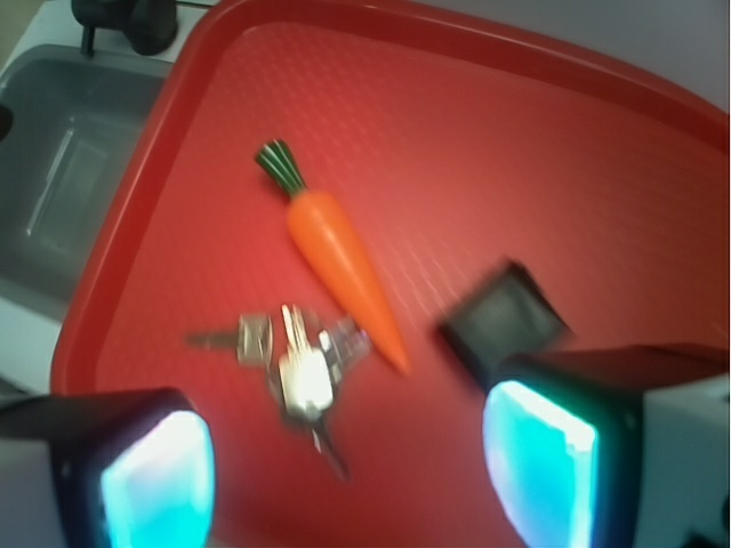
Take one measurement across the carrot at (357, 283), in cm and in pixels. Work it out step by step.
True size: about 13.6 cm
Edge pixels: (264, 145), (408, 360)
Apparent size = sqrt((408 - 264)^2 + (360 - 145)^2) = 259 px
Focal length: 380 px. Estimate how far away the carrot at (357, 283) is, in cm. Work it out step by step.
Distance = focal length * true size / apparent size = 380 * 13.6 / 259 = 20.0 cm
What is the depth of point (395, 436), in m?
0.185
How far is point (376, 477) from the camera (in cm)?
18.2
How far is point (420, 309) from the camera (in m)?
0.195
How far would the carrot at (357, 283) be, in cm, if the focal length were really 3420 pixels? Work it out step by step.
Distance = focal length * true size / apparent size = 3420 * 13.6 / 259 = 179.6 cm
